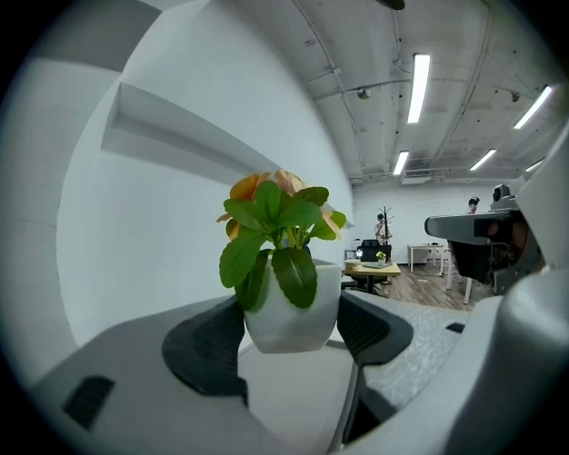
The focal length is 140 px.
**Along the viewing direction, how far away is pixel [214, 155]?**
0.585 metres

**Now find how far pixel [377, 192] is from pixel [384, 265].**
4.401 metres

**From the viewpoint of this shot, is pixel [272, 335] under 0.036 metres away?**
no

**what is distance of pixel [246, 282] to the camera**
0.068 metres

**7 metres — is pixel [377, 192] closer than that to the camera?**
yes

**Can you tell me whether pixel [384, 265] or pixel [294, 133] is closer to the camera?**
pixel [294, 133]

**Find the distance between pixel [315, 133] and the camera.**
1.478 metres

